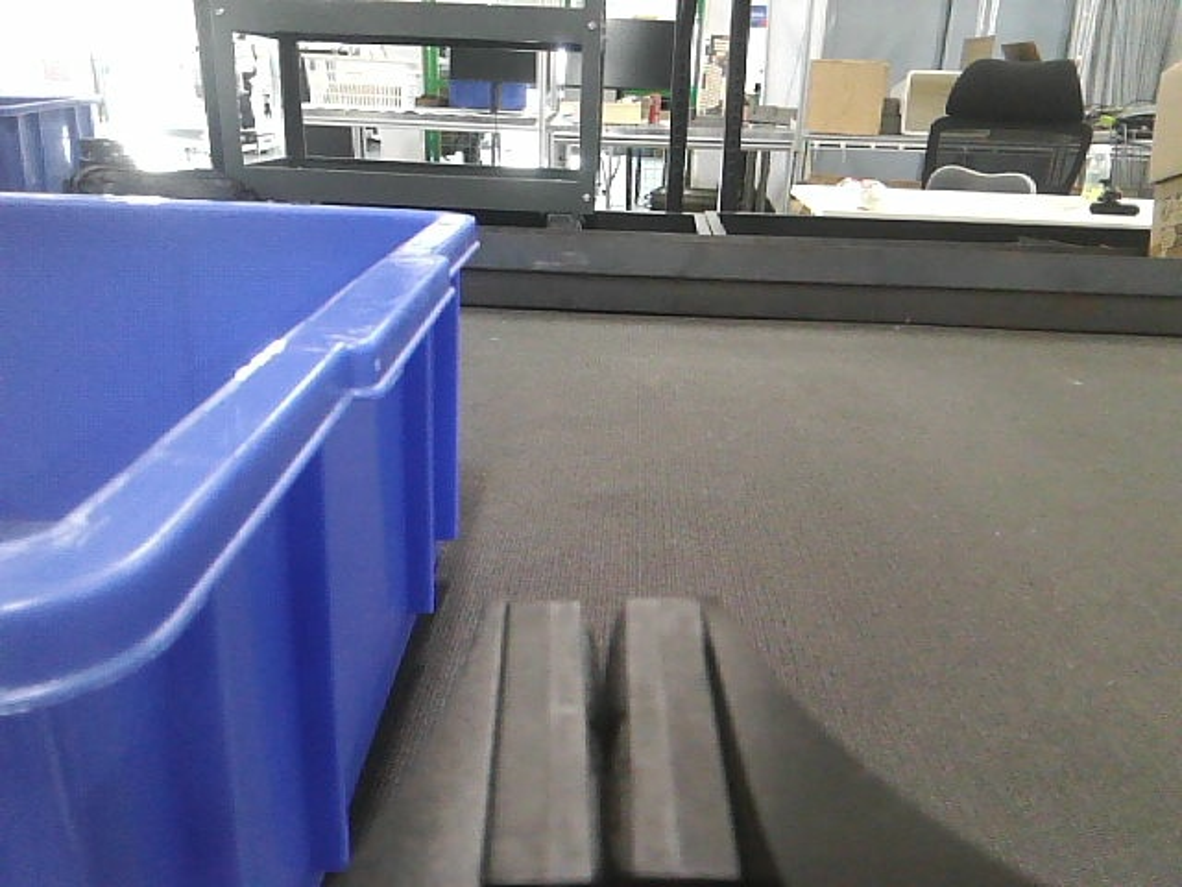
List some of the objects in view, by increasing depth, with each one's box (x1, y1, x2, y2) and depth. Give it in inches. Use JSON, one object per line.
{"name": "blue plastic bin", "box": [0, 196, 475, 887], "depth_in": 6.7}
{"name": "cardboard box", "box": [1151, 63, 1182, 259], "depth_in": 44.0}
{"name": "blue plastic bin", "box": [0, 96, 94, 192], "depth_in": 60.5}

